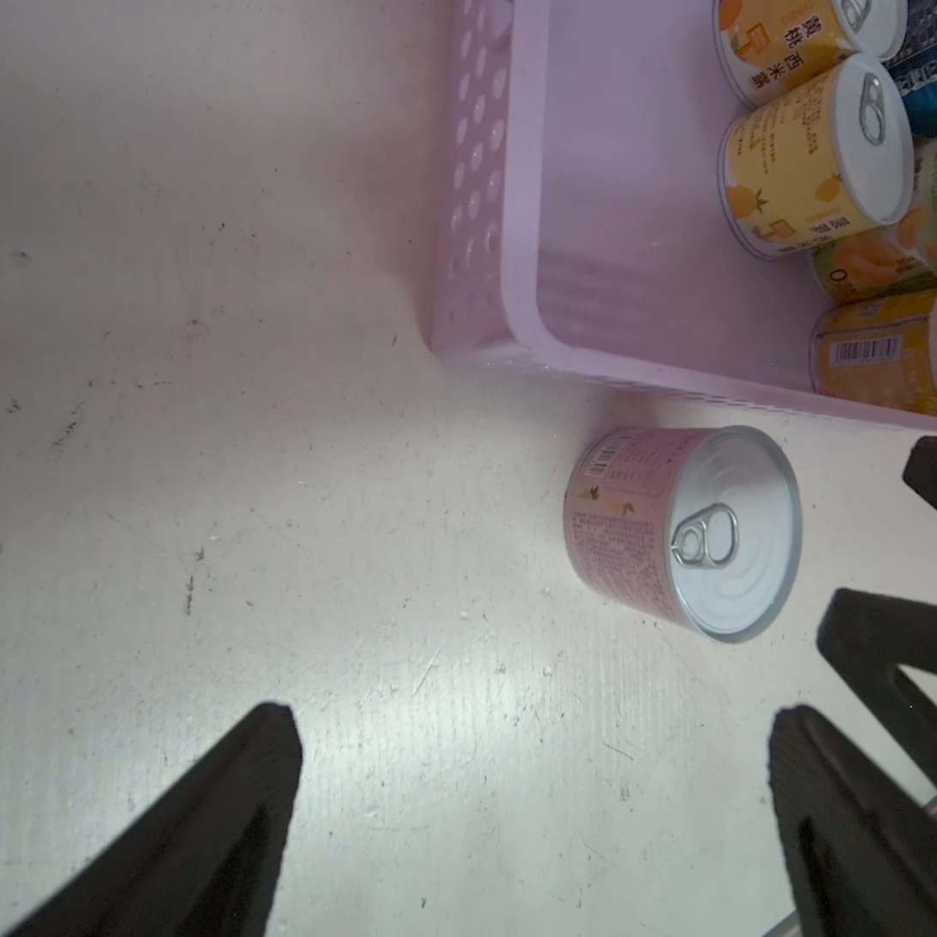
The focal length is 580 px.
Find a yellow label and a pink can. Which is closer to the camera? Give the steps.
Yellow label: pixel (784, 39), depth ≈ 28.4 cm
Pink can: pixel (681, 501), depth ≈ 20.1 cm
Compare the depths: 20.1 < 28.4
Closer: pink can
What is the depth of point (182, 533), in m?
0.171
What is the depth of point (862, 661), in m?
0.130
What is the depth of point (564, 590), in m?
0.244
